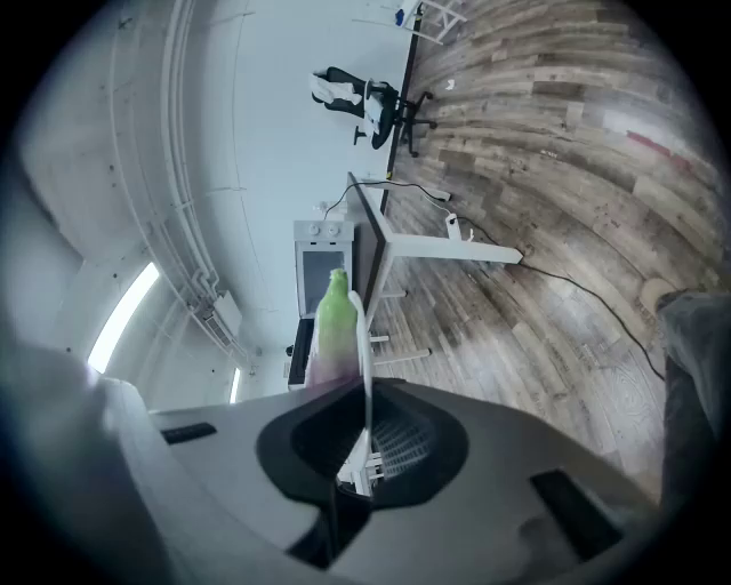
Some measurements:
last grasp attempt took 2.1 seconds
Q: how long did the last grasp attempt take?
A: 2.1 seconds
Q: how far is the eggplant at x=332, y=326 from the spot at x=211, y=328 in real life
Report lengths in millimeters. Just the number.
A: 3631
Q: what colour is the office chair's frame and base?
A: black
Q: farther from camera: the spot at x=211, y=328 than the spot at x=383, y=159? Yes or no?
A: yes
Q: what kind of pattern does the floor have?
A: wood grain planks
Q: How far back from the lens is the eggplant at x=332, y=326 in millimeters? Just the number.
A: 118
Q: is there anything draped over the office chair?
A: yes, something pale that looks like cloth is draped over it.
